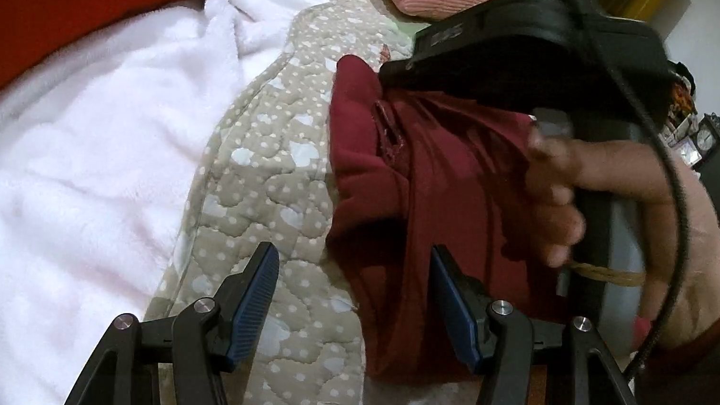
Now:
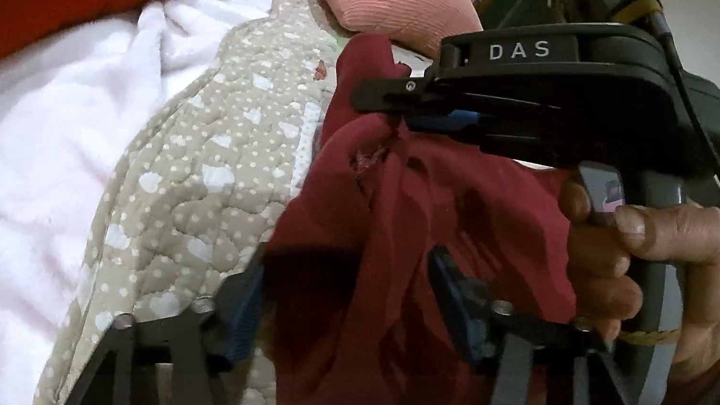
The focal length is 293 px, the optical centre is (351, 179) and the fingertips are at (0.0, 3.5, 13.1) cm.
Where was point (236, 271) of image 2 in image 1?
[322, 239]
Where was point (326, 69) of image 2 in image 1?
[390, 53]
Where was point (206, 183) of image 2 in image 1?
[294, 158]
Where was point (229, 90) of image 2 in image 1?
[305, 73]
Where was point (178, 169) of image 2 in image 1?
[267, 145]
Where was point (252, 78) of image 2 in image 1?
[324, 62]
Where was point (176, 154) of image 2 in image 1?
[264, 131]
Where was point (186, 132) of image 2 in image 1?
[271, 111]
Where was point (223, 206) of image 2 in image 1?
[310, 179]
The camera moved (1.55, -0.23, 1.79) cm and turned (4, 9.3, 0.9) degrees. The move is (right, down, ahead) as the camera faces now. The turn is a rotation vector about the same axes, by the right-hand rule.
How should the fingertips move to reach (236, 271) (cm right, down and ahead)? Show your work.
Same point in image 1: (322, 239)
Lens distortion: too large to triangulate
Estimated depth: about 11.5 cm
Right of the camera: about -5.0 cm
Down from the camera: about 4.0 cm
Offset = (right, down, depth) - fingertips = (-5.0, 4.0, 11.5) - (0.0, 3.5, 13.1) = (-5.0, 0.5, -1.6) cm
If I closed now, would that point be between the fingertips? maybe
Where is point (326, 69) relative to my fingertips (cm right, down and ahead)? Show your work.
Same point in image 1: (390, 53)
Lens distortion: too large to triangulate
Estimated depth: about 26.6 cm
Right of the camera: about -2.4 cm
Down from the camera: about -10.5 cm
Offset = (right, down, depth) - fingertips = (-2.4, -10.5, 26.6) - (0.0, 3.5, 13.1) = (-2.4, -14.0, 13.5) cm
If I closed now, would that point be between the fingertips? no
